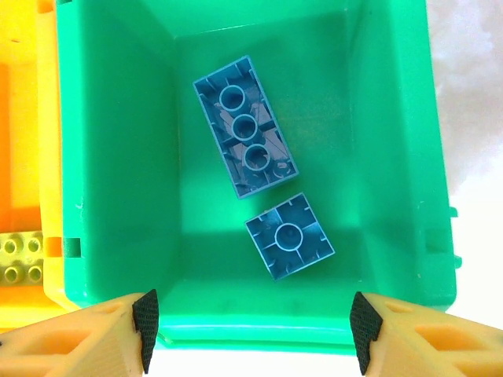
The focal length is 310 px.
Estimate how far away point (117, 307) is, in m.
0.080
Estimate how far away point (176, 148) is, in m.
0.174
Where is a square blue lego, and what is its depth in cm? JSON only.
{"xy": [288, 236], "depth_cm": 14.8}
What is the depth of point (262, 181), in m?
0.156
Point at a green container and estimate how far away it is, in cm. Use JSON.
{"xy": [102, 157], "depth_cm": 11.1}
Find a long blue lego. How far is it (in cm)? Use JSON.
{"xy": [245, 126], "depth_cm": 15.3}
